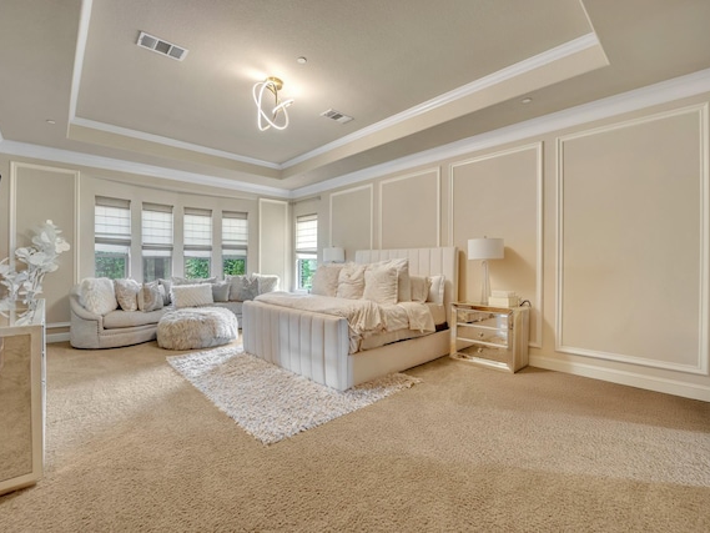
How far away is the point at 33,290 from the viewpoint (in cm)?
316

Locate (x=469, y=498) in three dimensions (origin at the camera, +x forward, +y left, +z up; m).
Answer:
(1.57, -0.53, -1.08)

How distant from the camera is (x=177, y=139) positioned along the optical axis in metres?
4.71

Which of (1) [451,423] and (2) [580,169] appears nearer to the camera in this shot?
(1) [451,423]

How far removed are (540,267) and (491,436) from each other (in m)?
2.06

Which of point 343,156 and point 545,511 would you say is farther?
point 343,156

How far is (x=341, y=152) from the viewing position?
15.6 feet

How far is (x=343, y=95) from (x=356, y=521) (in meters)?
3.49

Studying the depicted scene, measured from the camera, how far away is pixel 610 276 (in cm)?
312

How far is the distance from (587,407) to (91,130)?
233 inches

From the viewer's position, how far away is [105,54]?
274cm

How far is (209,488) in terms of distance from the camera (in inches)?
64.2

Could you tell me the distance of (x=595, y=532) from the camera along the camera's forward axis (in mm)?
1374

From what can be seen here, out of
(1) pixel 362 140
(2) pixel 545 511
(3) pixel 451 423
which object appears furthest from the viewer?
(1) pixel 362 140

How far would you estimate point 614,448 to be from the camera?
200cm

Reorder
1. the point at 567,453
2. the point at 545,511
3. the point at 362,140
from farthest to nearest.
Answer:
1. the point at 362,140
2. the point at 567,453
3. the point at 545,511

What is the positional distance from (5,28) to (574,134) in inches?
178

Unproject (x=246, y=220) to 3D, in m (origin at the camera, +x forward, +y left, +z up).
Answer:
(6.49, 2.10, 0.89)

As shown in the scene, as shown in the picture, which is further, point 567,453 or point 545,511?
point 567,453

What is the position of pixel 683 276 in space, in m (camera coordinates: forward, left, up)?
(2.77, -2.69, -0.08)

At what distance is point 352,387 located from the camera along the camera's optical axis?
2.89 m

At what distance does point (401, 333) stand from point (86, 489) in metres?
2.51

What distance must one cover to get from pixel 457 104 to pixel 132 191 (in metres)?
4.88
